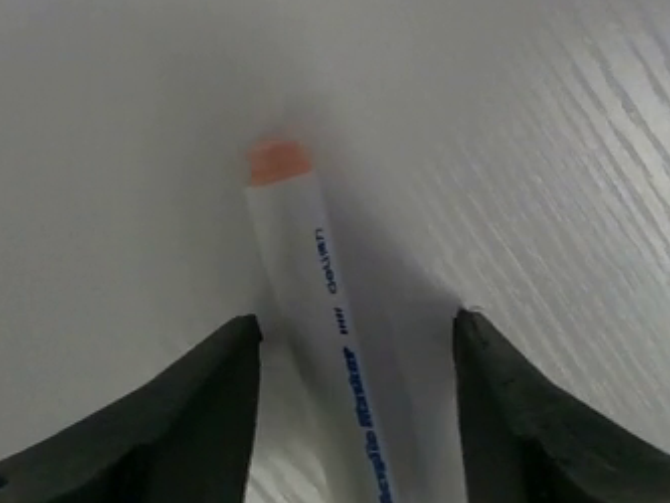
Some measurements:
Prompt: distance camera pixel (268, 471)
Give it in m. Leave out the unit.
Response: 0.163

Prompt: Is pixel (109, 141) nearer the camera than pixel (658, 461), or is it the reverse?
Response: pixel (658, 461)

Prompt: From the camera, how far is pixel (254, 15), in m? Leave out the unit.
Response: 0.147

